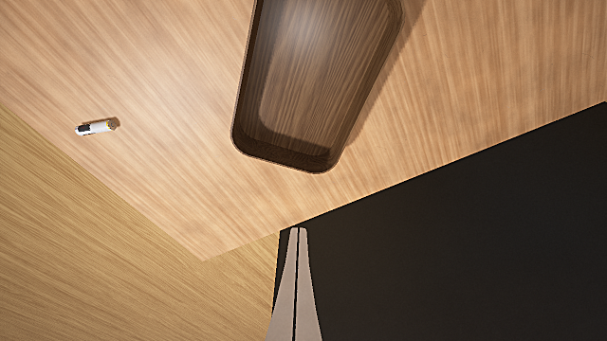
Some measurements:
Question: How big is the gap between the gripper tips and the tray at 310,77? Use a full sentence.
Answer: The distance from the fingertips to the tray is 0.259 m.

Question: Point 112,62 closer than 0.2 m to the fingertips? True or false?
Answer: false

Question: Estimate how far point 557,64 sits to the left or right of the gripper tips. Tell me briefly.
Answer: Measured left/right from the fingertips, point 557,64 sits 0.315 m right.

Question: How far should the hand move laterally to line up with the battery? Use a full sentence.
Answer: To line the gripper up with the battery, it needs to move 0.287 m left.

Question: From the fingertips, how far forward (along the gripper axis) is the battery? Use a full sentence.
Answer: The fingertips would come level with the battery after a forward move of 0.243 m.

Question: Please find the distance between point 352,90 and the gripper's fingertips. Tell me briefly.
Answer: Straight-line range from the fingertips to point 352,90: 0.268 m.

